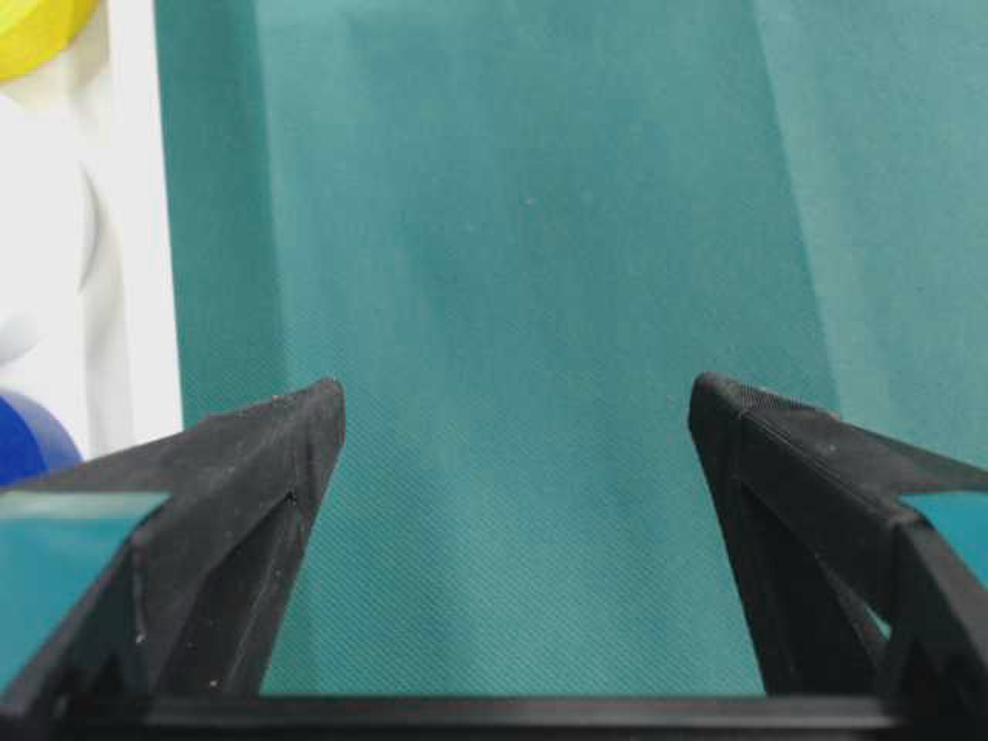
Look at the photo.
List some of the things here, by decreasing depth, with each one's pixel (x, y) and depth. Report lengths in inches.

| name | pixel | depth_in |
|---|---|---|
| white tray | [110, 375] | 10.2 |
| white round object | [47, 213] | 9.9 |
| blue round object | [33, 442] | 9.3 |

